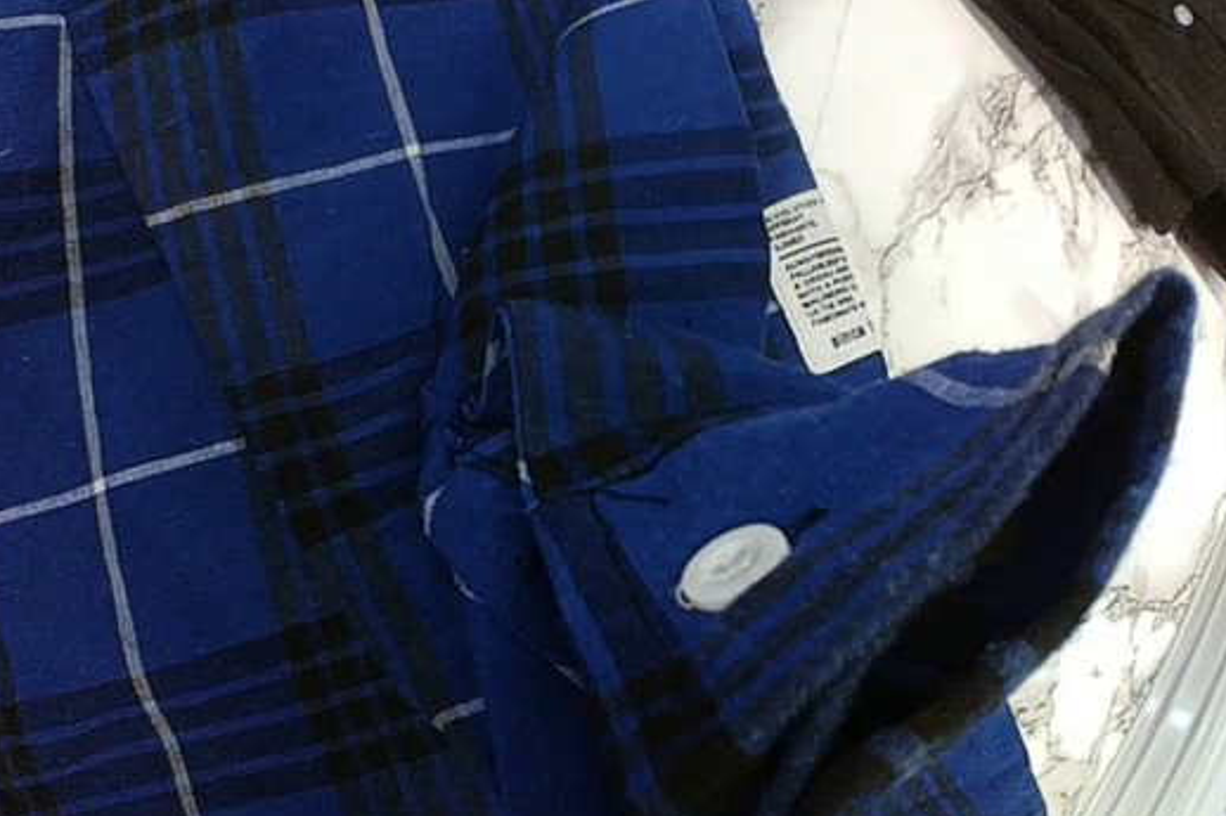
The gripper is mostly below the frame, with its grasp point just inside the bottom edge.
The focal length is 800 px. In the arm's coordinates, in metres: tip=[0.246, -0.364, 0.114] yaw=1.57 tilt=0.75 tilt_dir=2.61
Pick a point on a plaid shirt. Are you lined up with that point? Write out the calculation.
Plaid shirt: at (372, 363)
Where the gripper would land if lowered vertically: (548, 689)
Gap right in the image ~ -0.044 m
Gap up in the image ~ 0.077 m
Image right, in the arm's axes = (cos(yaw), sin(yaw)) = (cos(1.57), sin(1.57)) = (0.001, 1.000)
Image up, in the arm's axes = (-sin(yaw), cos(yaw)) = (-1.000, 0.001)
Move = gap right * image right + gap up * image up = -0.044 * (0.001, 1.000) + 0.077 * (-1.000, 0.001) = (-0.077, -0.044) m
Goal = tip + move = (0.246, -0.364) + (-0.077, -0.044) = (0.169, -0.408) m
Length of the move = sqrt((-0.077)**2 + (-0.044)**2) = 0.089 m
Lined up (within 0.02 m)? 0.089 >= 0.02, so no
